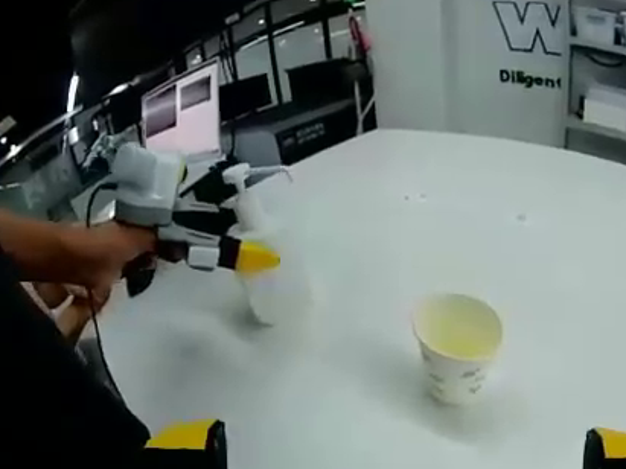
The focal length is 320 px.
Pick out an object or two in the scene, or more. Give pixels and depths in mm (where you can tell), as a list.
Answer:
- paper cup (459, 347)
- white table (576, 270): 345 mm

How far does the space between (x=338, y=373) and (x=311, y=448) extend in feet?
0.286

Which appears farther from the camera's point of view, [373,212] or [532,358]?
[373,212]

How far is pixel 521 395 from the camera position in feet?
0.737

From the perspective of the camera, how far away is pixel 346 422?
256mm

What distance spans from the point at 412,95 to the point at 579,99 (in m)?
1.561

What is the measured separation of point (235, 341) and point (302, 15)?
4.077 m

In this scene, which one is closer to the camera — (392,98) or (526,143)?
(526,143)

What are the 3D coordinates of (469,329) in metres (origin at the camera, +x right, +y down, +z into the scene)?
(0.131, 0.079, 0.240)

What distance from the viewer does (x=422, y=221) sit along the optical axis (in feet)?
1.777

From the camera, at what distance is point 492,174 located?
68.7 centimetres

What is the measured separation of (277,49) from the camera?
371.0 cm

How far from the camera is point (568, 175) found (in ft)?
2.089

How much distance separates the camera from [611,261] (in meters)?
0.339

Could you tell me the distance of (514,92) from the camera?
209.7 centimetres

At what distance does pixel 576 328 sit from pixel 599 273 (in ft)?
0.451

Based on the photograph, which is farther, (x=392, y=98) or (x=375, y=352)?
(x=392, y=98)

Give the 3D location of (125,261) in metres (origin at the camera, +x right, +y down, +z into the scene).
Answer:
(-0.187, 0.018, 0.280)
